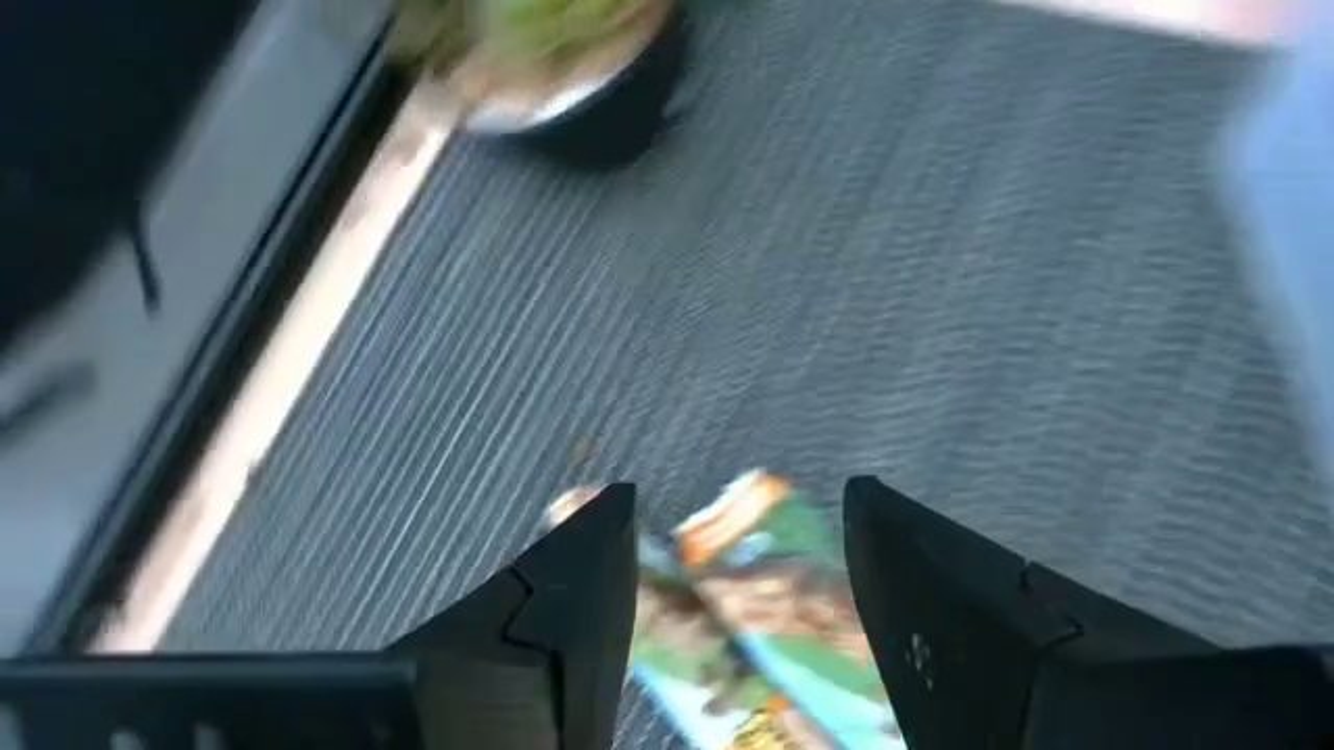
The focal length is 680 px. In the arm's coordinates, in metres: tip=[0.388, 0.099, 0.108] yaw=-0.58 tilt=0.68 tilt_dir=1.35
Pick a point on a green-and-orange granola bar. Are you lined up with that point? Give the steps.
Green-and-orange granola bar: pixel (736, 594)
Going straight down, the gripper lands at: (799, 534)
Error right in the picture ≈ -0.019 m
Error up in the picture ≈ -0.017 m
Picture right, in the arm's axes = (cos(yaw), sin(yaw)) = (cos(-0.58), sin(-0.58)) = (0.836, -0.548)
Picture up, in the arm's axes = (-sin(yaw), cos(yaw)) = (0.548, 0.836)
Move = error right × picture right + error up × picture up = -0.019 × (0.836, -0.548) + (-0.017) × (0.548, 0.836) = (-0.025, -0.004) m
Goal = tip + move = (0.388, 0.099) + (-0.025, -0.004) = (0.363, 0.095) m
Distance to move = √((-0.025)² + (-0.004)²) = 0.025 m
Lined up (within 0.02 m)? 0.025 ≥ 0.02, so no
